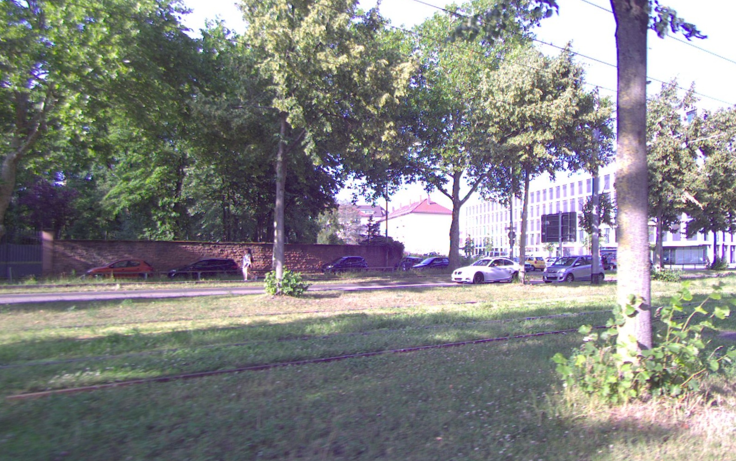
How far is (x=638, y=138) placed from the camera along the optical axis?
3.77 meters

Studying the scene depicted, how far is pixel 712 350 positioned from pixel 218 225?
122 ft

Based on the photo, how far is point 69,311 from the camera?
10719 mm

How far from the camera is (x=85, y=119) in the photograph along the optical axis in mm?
15356

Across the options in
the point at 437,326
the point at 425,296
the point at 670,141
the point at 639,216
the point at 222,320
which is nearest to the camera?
the point at 639,216

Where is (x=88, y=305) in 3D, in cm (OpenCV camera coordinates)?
(-674, 175, 1140)

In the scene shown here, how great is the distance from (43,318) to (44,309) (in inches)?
63.0

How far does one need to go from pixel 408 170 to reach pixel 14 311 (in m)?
23.7

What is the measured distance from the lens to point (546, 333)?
24.1 feet

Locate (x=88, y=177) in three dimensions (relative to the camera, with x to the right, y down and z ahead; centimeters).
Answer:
(-2922, -526, 4987)

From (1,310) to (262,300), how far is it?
550 cm

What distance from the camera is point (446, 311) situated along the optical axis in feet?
32.2

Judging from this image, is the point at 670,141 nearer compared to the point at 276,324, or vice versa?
the point at 276,324

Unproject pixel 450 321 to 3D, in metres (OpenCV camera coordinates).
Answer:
(1.61, 1.69, 8.66)

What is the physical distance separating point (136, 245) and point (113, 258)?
2568mm

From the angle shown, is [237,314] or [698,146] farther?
[698,146]

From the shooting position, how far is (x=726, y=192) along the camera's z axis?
82.3 feet

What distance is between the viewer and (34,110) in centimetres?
2436

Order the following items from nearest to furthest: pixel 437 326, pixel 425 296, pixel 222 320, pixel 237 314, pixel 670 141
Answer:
pixel 437 326
pixel 222 320
pixel 237 314
pixel 425 296
pixel 670 141

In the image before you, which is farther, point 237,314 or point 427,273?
point 427,273

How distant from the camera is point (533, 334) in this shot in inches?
291

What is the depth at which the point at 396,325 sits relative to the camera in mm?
8361

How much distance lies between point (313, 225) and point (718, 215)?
152ft
